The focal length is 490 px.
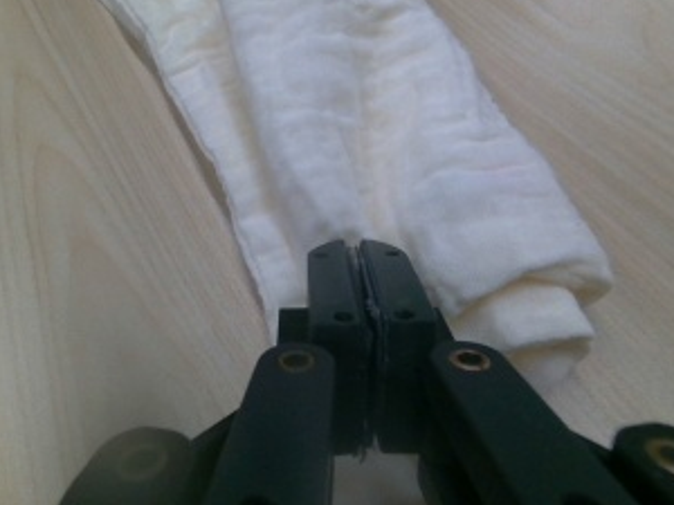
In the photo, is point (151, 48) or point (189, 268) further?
point (151, 48)

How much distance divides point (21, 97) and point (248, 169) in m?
0.102

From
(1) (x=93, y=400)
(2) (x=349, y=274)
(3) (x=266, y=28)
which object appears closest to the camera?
(2) (x=349, y=274)

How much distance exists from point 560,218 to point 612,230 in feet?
0.115

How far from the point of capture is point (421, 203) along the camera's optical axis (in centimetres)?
9.9

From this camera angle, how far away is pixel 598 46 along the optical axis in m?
0.147

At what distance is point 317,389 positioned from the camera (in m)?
0.063

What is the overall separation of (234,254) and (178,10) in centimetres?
10.2

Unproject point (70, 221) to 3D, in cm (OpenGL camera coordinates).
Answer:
(-7.6, 0.9, -13.6)

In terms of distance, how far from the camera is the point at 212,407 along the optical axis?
10.8 centimetres

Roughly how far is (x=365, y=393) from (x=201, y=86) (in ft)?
0.369

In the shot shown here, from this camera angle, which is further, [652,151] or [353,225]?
[652,151]

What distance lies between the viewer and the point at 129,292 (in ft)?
0.404

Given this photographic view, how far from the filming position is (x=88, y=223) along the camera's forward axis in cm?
13.5

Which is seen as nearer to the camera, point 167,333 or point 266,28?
point 167,333

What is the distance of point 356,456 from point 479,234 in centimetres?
4.7

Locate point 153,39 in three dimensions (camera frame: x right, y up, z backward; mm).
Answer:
(-63, 73, -163)

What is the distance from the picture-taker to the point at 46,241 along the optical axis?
0.437ft

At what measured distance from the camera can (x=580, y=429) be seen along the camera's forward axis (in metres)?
0.099

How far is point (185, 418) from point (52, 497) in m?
0.032

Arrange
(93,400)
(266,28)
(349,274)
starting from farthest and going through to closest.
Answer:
1. (266,28)
2. (93,400)
3. (349,274)

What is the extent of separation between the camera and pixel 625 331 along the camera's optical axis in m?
0.108

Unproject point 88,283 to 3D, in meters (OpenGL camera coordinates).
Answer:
(-0.066, -0.008, -0.125)
